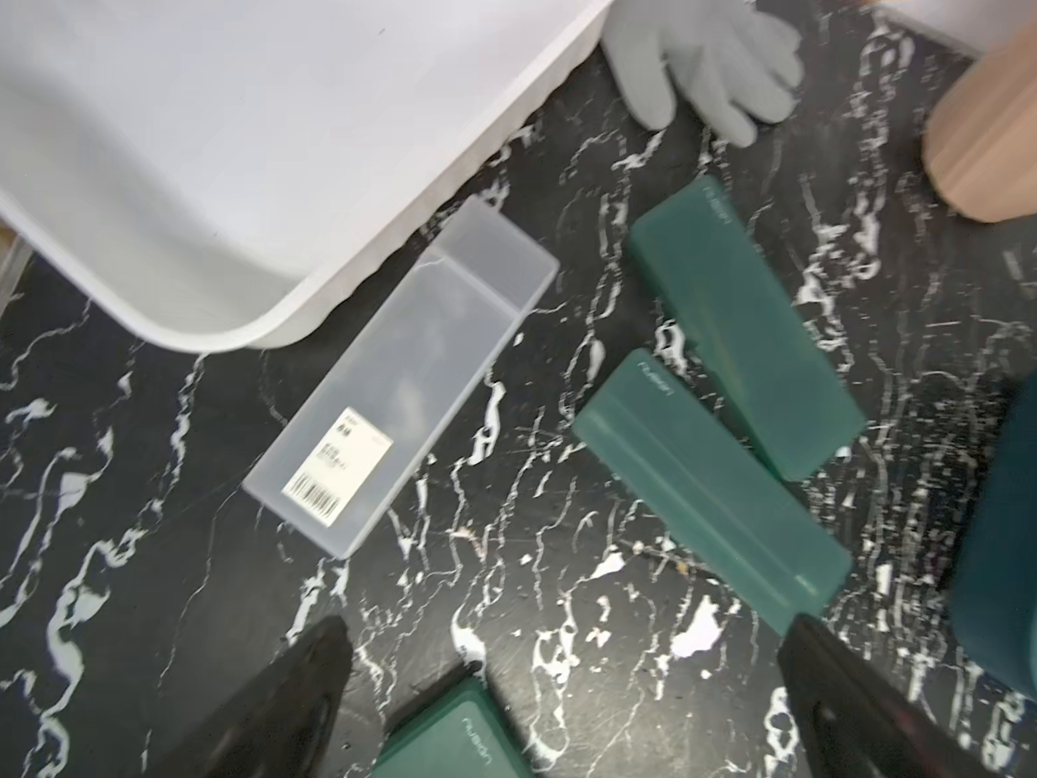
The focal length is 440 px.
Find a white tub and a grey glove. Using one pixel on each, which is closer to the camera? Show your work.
White tub: at (215, 150), depth: about 28.1 cm
Grey glove: at (727, 45), depth: about 31.9 cm
Depths: 28.1 < 31.9
Closer to the camera: white tub
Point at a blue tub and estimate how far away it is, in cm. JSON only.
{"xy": [1018, 534], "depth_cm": 28.3}
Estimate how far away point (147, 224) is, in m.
0.265
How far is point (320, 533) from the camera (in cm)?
25.0
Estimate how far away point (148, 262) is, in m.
0.242
